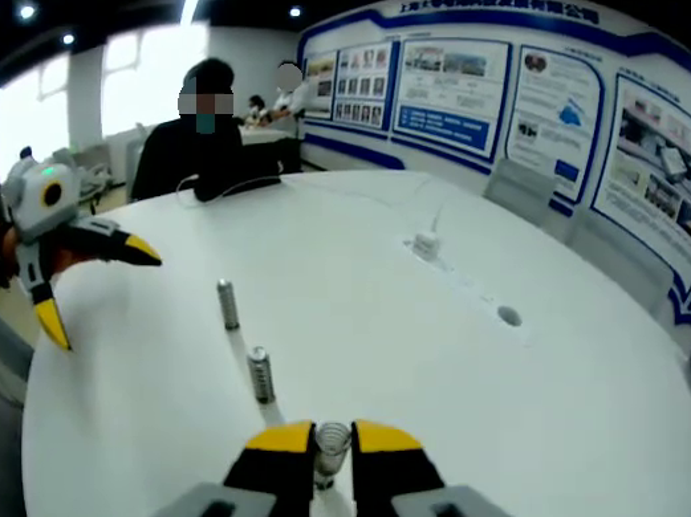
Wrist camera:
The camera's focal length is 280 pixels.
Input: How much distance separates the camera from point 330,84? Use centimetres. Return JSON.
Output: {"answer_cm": 328.4}
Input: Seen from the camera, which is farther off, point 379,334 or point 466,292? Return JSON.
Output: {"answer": "point 466,292"}
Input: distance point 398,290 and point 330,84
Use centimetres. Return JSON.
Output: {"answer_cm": 383.1}
